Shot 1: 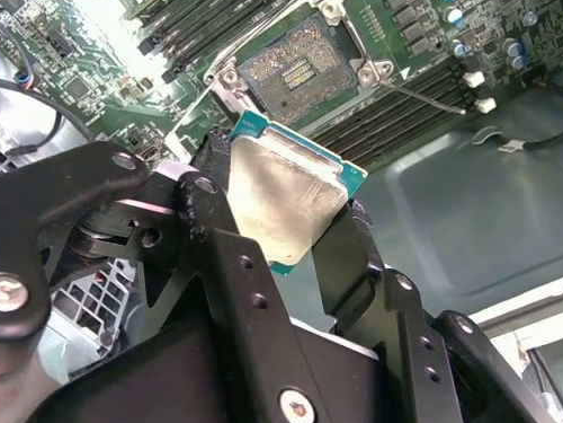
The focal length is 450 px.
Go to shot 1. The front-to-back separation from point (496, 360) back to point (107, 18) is 152 mm.
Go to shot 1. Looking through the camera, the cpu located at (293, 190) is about 147 mm away.
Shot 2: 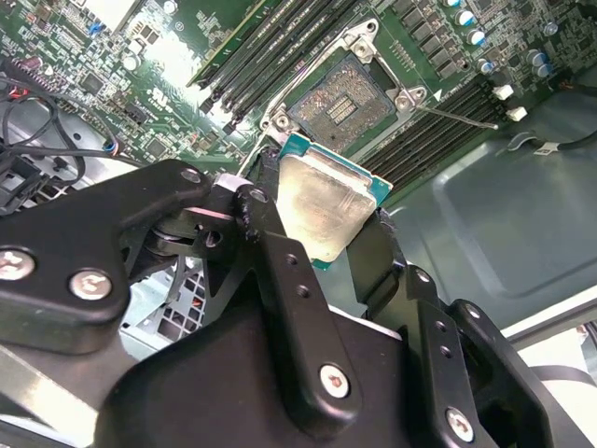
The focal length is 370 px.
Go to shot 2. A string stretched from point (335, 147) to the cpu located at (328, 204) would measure 139 mm.
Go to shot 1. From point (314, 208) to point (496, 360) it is 69 mm.
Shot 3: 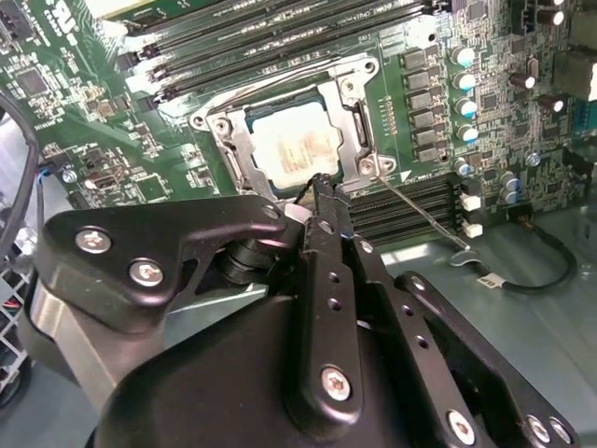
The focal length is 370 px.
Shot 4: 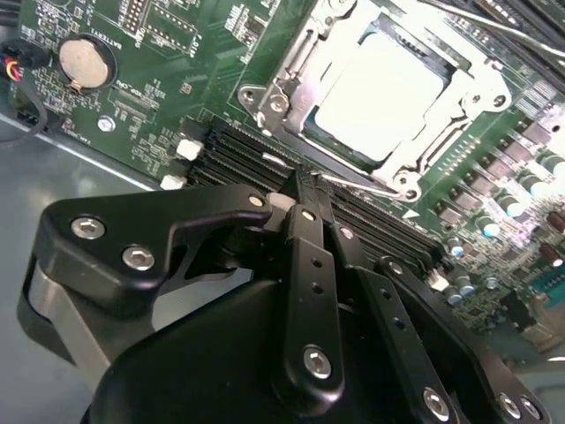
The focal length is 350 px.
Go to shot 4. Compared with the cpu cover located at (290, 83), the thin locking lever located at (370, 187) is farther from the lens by 29 mm.
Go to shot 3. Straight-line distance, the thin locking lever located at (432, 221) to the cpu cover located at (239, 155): 125 mm.
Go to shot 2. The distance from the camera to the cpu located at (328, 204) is 145 mm.
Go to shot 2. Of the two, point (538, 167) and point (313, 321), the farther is point (538, 167).
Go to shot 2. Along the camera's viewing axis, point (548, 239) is 195 mm out.
